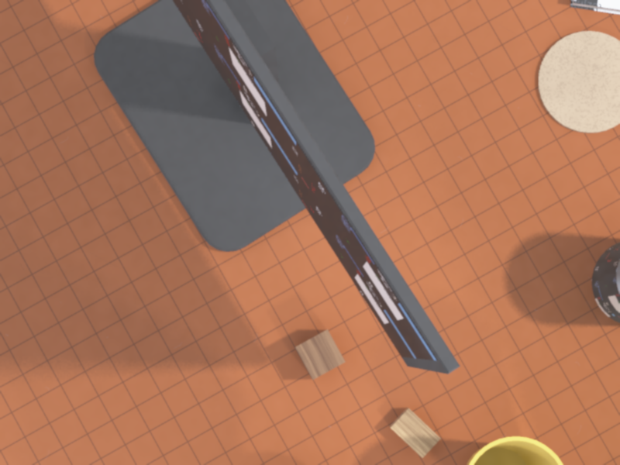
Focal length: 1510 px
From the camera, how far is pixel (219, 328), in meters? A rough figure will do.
roughly 1.3 m
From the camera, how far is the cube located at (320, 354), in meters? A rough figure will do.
roughly 1.3 m
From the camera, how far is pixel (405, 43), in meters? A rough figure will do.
roughly 1.3 m
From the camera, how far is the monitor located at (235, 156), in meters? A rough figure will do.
roughly 1.3 m
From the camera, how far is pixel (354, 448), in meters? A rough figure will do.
roughly 1.3 m
